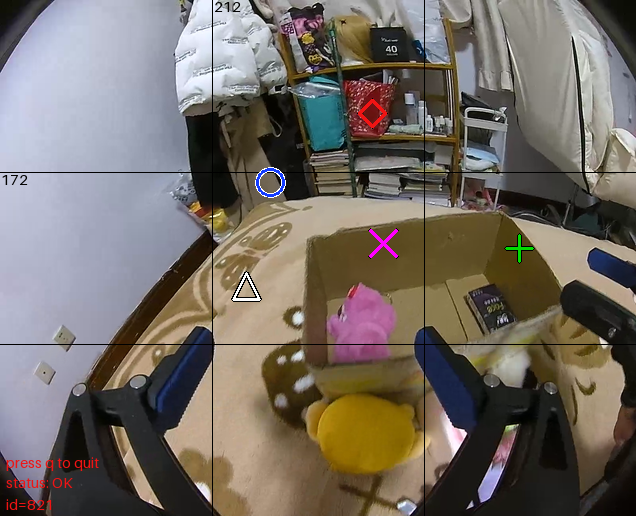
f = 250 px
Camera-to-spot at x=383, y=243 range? 26.0 centimetres
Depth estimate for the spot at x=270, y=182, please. 110.1 centimetres
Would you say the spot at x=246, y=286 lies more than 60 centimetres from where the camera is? No
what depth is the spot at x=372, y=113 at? 86.2 centimetres
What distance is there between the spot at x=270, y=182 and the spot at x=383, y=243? 95.1 centimetres
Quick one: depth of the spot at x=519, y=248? 20.7 centimetres
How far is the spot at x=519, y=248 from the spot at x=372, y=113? 88.1 centimetres
